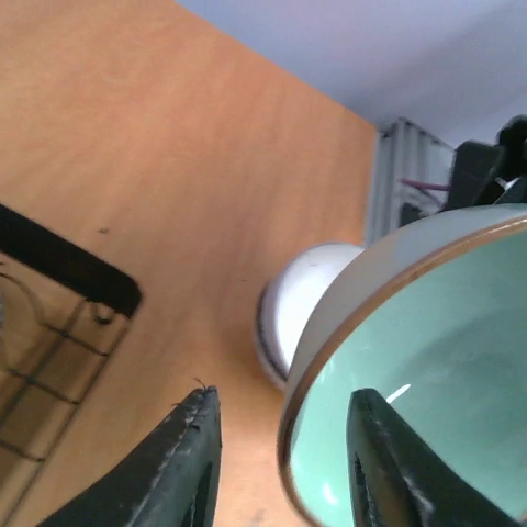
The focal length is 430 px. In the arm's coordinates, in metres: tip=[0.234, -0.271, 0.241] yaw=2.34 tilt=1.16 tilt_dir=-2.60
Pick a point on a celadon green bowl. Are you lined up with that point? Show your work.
Celadon green bowl: pixel (417, 324)
Spot straight below the gripper: (283, 412)
Gap right in the picture ≈ 0.048 m
Gap up in the picture ≈ 0.035 m
Picture right, in the arm's axes = (cos(yaw), sin(yaw)) = (cos(2.34), sin(2.34)) = (-0.696, 0.718)
Picture up, in the arm's axes = (-sin(yaw), cos(yaw)) = (-0.718, -0.696)
Move = gap right * picture right + gap up * picture up = 0.048 * (-0.696, 0.718) + 0.035 * (-0.718, -0.696) = (-0.059, 0.010) m
Target = tip + move = (0.234, -0.271) + (-0.059, 0.010) = (0.175, -0.261) m
Length of the move = sqrt((-0.059)^2 + 0.010^2) = 0.060 m
Lined up (within 0.02 m)? 0.060 >= 0.02, so no
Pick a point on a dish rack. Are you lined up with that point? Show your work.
Dish rack: pixel (0, 427)
Spot straight below the gripper: (283, 412)
Gap right in the picture ≈ -0.076 m
Gap up in the picture ≈ 0.043 m, after correcting for the viewing angle (in raw pixels, the point is below the landing spot)
Picture right, in the arm's axes = (cos(yaw), sin(yaw)) = (cos(2.34), sin(2.34)) = (-0.696, 0.718)
Picture up, in the arm's axes = (-sin(yaw), cos(yaw)) = (-0.718, -0.696)
Move = gap right * picture right + gap up * picture up = -0.076 * (-0.696, 0.718) + 0.043 * (-0.718, -0.696) = (0.022, -0.084) m
Target = tip + move = (0.234, -0.271) + (0.022, -0.084) = (0.256, -0.355) m
Length of the move = sqrt(0.022^2 + (-0.084)^2) = 0.087 m
Lined up (within 0.02 m)? 0.087 >= 0.02, so no
